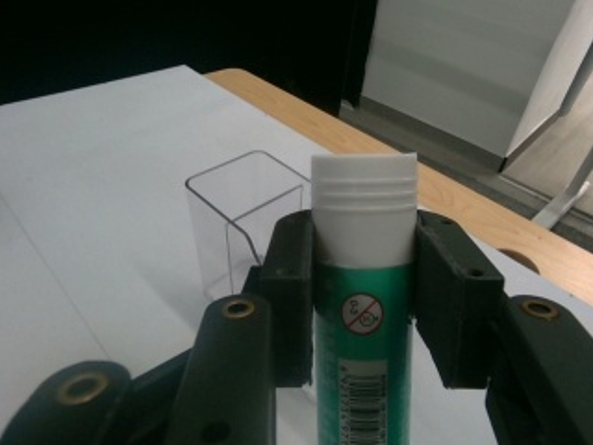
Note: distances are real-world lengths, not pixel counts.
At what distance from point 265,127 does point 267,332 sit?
1.522 feet

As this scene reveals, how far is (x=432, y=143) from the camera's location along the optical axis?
1.81m

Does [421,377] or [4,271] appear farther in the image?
[4,271]

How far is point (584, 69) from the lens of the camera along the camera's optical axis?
1980 mm

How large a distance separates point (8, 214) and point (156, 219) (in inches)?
4.83

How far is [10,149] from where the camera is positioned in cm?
43.3

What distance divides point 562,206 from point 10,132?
1.62 metres

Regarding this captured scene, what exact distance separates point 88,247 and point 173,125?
206 mm

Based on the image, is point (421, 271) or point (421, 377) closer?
point (421, 271)

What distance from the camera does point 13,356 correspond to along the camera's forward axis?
0.27 meters

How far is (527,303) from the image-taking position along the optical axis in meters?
0.07

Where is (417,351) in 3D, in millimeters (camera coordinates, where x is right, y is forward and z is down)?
(87, 281, 92)

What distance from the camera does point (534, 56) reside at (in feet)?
4.48

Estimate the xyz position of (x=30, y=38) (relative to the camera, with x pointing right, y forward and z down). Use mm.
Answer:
(-493, 785, -344)

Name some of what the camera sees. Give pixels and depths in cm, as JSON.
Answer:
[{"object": "glue stick", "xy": [364, 251], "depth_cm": 8.8}, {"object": "organizer", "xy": [247, 217], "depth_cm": 23.6}]

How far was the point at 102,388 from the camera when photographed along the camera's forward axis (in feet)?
0.20

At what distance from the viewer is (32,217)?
1.189 feet

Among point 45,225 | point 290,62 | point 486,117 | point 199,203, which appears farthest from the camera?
point 486,117
